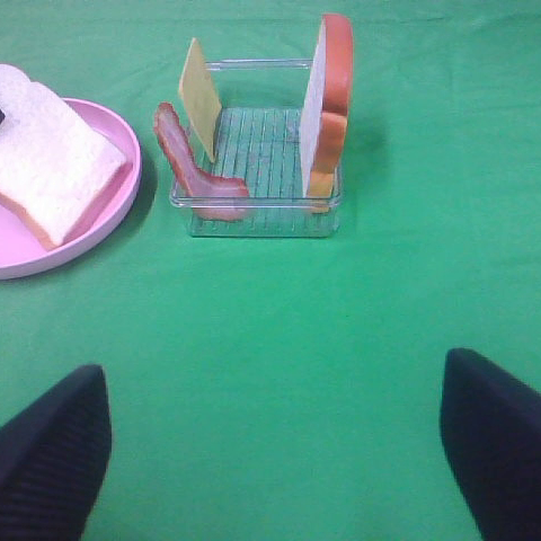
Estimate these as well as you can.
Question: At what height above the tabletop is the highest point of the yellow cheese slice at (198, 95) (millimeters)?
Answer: Approx. 71 millimetres.

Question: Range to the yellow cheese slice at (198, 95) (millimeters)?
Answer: Approx. 510 millimetres.

